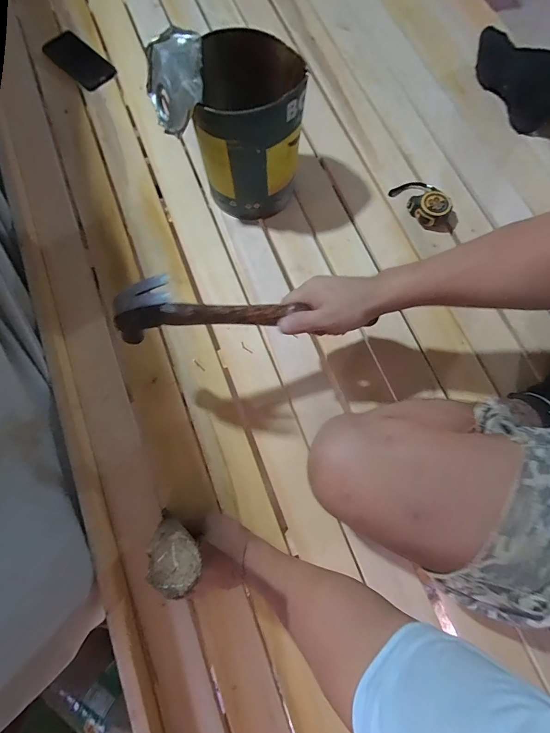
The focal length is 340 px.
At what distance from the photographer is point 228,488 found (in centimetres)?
51.3

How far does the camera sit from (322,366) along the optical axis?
0.57 meters

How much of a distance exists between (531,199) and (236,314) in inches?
24.23

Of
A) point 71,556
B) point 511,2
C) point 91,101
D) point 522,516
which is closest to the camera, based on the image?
point 522,516

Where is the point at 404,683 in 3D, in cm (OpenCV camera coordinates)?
(9.0, 21.9, 23.6)

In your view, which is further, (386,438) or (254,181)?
(254,181)

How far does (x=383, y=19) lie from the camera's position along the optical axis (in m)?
0.74

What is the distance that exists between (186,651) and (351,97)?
1.01 meters

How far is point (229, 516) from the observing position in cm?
49.5

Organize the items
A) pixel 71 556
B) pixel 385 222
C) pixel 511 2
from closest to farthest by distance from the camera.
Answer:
pixel 71 556 → pixel 385 222 → pixel 511 2

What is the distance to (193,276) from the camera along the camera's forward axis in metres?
0.61

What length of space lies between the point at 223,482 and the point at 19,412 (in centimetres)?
29.3

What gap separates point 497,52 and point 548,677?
41.14 inches

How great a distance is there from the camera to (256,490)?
0.51 meters

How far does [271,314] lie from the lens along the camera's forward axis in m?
0.42

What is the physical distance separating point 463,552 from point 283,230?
548 mm

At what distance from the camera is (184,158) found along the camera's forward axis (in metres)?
0.66

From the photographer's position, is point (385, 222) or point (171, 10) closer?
point (385, 222)

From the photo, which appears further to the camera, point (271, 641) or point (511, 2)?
point (511, 2)

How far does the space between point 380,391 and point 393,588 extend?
0.28 m

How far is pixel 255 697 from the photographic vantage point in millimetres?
449

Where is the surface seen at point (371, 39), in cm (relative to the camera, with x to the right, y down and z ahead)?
(20.4, -69.2, 72.2)

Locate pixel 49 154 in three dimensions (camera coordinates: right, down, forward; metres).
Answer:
(-0.432, -0.405, 0.653)
